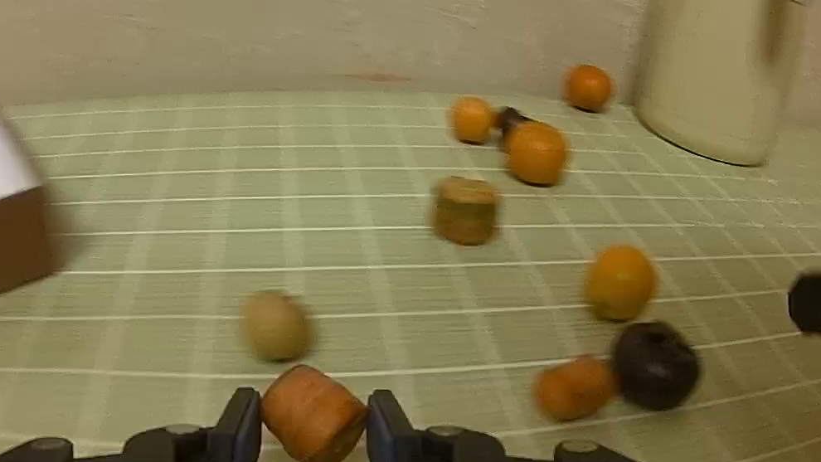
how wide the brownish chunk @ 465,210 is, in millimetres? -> About 34 millimetres across.
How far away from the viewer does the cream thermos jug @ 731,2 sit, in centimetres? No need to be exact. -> 35 centimetres from the camera.
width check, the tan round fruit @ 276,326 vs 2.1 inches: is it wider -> no
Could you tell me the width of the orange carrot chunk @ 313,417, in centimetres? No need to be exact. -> 3 centimetres or so.
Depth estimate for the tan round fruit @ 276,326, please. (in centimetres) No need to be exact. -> I'd estimate 22 centimetres.
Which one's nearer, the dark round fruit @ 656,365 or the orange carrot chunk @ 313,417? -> The orange carrot chunk is closer.
